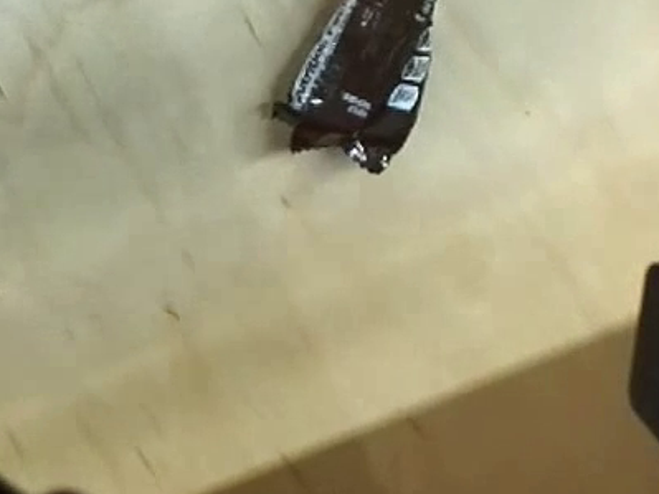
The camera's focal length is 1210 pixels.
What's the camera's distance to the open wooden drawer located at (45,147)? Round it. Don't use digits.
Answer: thirty-five centimetres
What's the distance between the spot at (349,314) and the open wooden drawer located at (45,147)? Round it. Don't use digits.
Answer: eleven centimetres
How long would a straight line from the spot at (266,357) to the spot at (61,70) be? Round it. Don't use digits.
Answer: eleven centimetres
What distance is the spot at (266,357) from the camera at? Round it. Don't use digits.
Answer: thirty-eight centimetres
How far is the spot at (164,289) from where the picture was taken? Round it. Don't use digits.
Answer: thirty-seven centimetres
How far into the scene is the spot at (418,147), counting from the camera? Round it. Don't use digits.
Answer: thirty-six centimetres
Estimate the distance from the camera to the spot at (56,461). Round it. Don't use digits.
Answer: thirty-eight centimetres
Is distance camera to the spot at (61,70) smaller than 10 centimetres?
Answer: nope
